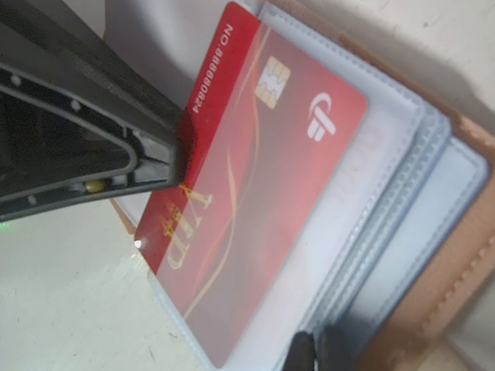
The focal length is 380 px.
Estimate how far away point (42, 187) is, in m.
0.12
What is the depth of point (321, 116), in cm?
9.3
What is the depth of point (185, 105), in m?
0.12
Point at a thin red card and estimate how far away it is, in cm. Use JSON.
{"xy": [272, 118], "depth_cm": 10.2}
